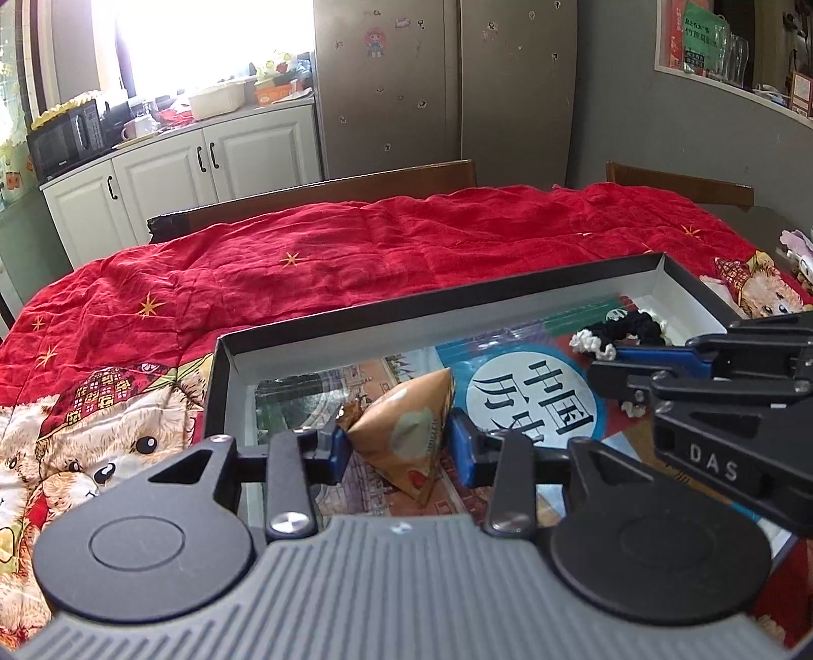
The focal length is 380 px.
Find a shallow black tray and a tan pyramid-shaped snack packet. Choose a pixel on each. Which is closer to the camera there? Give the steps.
Shallow black tray: pixel (457, 305), depth ≈ 21.6 cm
Tan pyramid-shaped snack packet: pixel (406, 439), depth ≈ 13.1 cm
Compare the depths: 13.1 < 21.6
Closer: tan pyramid-shaped snack packet
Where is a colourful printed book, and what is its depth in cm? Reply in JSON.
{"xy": [533, 391], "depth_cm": 19.2}
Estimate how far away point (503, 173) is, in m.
1.244
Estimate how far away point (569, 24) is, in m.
0.923
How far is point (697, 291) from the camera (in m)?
0.215
